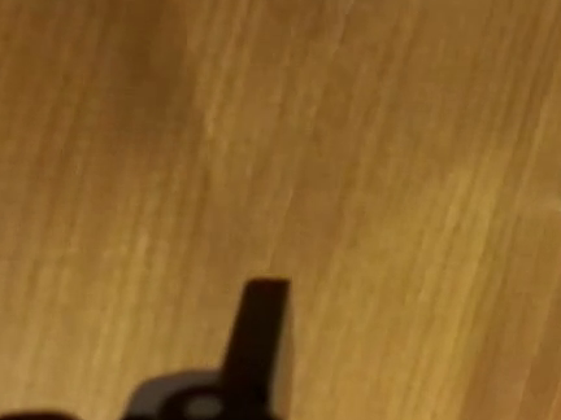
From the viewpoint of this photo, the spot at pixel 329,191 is 201 millimeters away.
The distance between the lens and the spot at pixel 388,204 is 208 millimeters.
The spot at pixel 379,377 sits 213 millimeters from the camera.
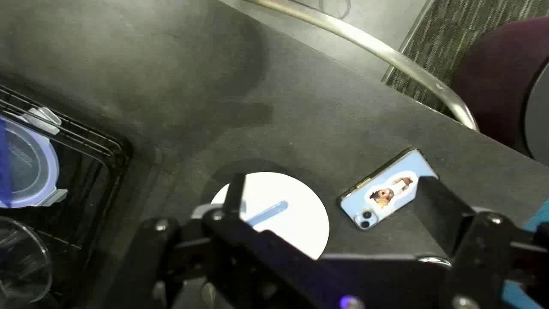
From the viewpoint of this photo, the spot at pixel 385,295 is 82 millimeters away.
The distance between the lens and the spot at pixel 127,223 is 572 millimeters.
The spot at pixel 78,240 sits 568 millimeters from the camera.
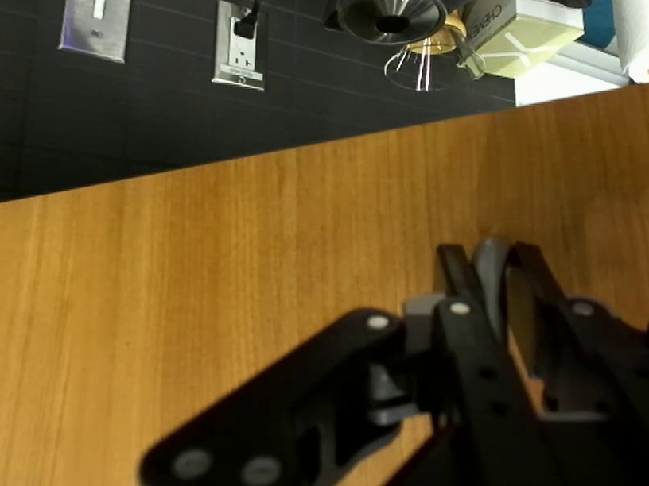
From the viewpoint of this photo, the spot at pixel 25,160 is 654 millimeters away.
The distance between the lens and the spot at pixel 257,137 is 772 millimeters.
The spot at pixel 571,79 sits 1349 millimeters from the camera.
